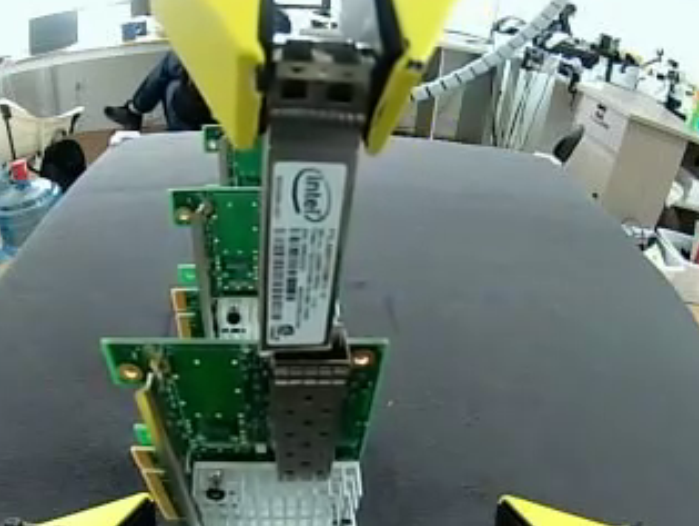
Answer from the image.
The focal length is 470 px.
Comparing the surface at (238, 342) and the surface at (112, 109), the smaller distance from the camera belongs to the surface at (238, 342).
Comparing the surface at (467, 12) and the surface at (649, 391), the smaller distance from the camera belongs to the surface at (649, 391).
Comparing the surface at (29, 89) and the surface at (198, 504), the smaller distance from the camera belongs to the surface at (198, 504).
